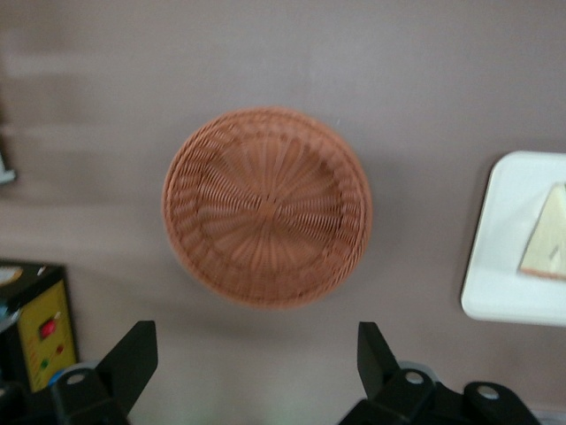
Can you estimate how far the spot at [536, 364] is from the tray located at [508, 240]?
242mm

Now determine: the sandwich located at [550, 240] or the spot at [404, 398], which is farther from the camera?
the sandwich located at [550, 240]

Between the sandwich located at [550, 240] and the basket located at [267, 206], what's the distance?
428mm

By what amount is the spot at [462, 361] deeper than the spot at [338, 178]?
106mm

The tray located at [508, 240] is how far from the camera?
516mm

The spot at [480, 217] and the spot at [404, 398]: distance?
491mm

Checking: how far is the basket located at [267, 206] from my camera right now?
521mm

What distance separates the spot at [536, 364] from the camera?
581mm

